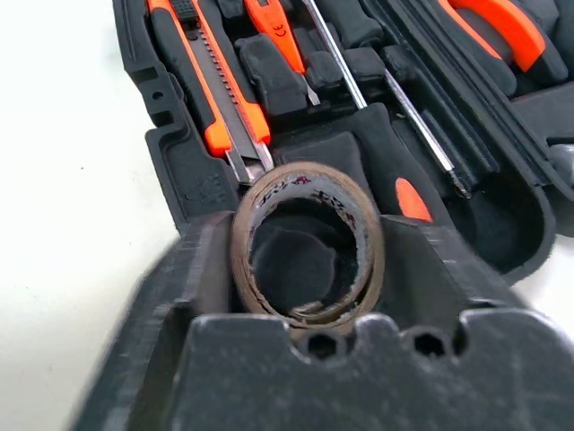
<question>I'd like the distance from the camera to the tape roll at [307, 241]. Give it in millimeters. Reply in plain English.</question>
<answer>From the lens, the tape roll at [307, 241] is about 137 mm away.</answer>
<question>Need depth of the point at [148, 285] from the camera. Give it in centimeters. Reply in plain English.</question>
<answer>Along the camera's viewing axis, the point at [148, 285] is 6.9 cm out.</answer>
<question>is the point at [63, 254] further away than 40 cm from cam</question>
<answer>no</answer>
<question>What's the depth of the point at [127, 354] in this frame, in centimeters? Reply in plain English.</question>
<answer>The point at [127, 354] lies at roughly 6.3 cm from the camera.</answer>
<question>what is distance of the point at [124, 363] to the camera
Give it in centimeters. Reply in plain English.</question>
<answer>The camera sees the point at [124, 363] at a depth of 6.2 cm.</answer>
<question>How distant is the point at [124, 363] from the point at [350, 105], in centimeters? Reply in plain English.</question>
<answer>A straight line from the point at [350, 105] to the point at [124, 363] would be 15.0 cm long.</answer>
